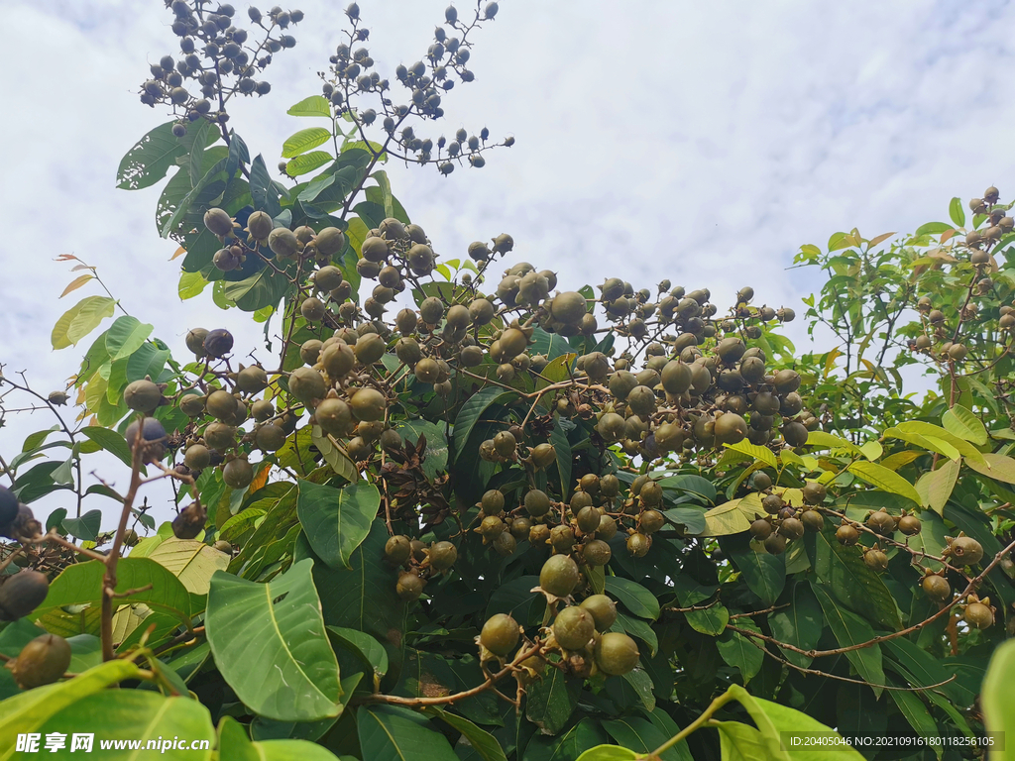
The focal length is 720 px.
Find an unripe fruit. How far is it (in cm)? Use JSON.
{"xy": [41, 662], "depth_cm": 28.4}
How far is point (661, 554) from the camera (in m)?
0.557
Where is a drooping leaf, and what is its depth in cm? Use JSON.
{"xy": [274, 645], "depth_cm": 33.1}
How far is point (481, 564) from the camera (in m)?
0.515
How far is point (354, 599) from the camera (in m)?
0.425
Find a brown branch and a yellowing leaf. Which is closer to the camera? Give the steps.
Brown branch: at (457, 695), depth ≈ 32.7 cm
Yellowing leaf: at (885, 480), depth ≈ 54.5 cm
Depths: 32.7 < 54.5
Closer: brown branch
